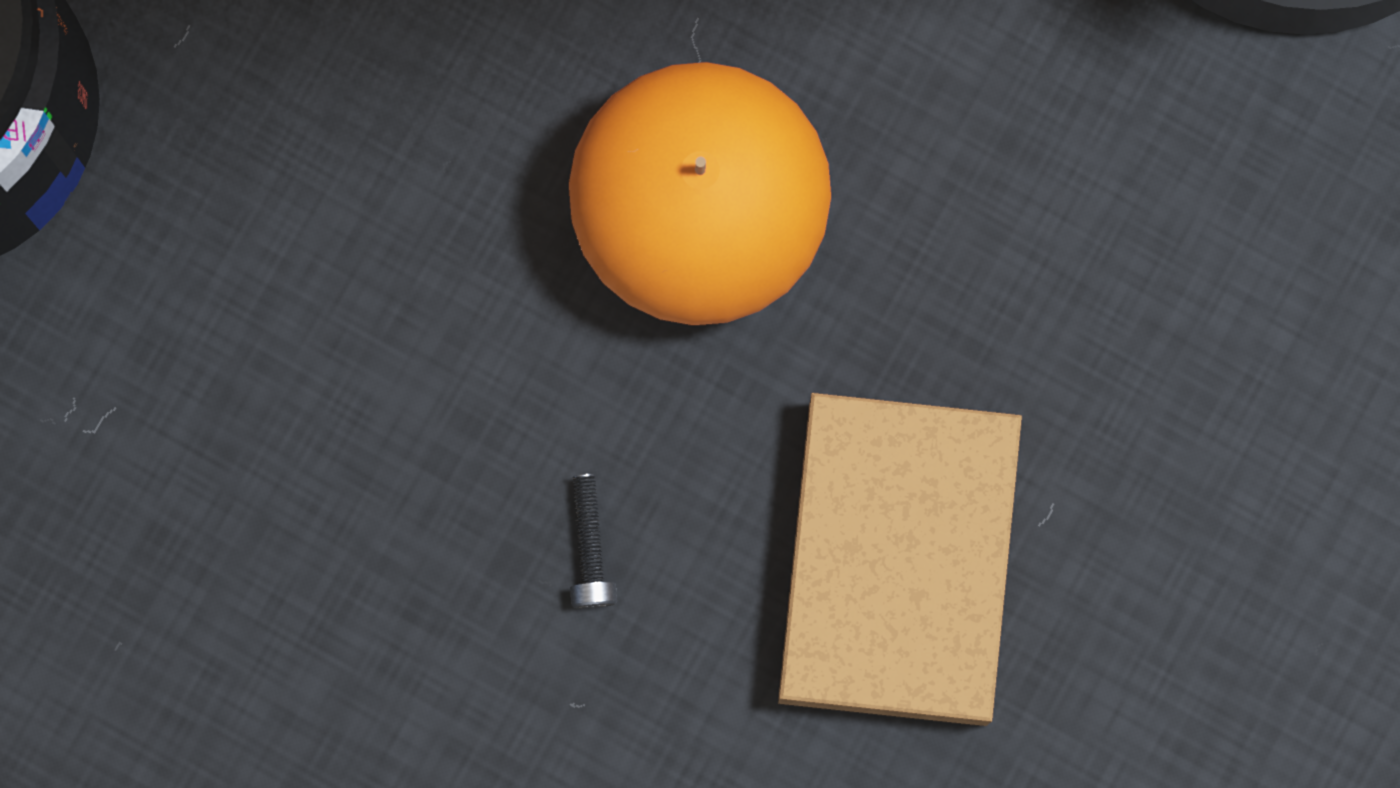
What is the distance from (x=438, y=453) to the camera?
103.1cm

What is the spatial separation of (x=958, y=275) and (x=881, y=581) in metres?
0.08

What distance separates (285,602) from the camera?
40.38 inches

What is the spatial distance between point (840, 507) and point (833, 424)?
0.02 meters

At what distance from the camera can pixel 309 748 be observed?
102.1 centimetres

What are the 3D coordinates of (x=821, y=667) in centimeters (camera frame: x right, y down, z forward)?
(3.0, 6.7, 100.4)

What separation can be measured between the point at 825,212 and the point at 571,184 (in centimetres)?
6.2

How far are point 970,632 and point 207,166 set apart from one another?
225 mm

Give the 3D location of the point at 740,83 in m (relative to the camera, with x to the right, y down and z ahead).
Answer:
(0.010, -0.075, 0.995)

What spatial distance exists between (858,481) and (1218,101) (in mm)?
137

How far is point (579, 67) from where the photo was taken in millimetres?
1045

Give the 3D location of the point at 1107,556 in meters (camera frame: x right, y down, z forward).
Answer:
(0.102, 0.040, 1.028)

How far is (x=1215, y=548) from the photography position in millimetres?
1029

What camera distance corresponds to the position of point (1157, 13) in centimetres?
104.8

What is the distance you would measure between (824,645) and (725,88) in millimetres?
137

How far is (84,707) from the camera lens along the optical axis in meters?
1.02

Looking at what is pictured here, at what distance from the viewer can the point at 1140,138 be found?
41.07 inches

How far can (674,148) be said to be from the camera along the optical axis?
983 millimetres
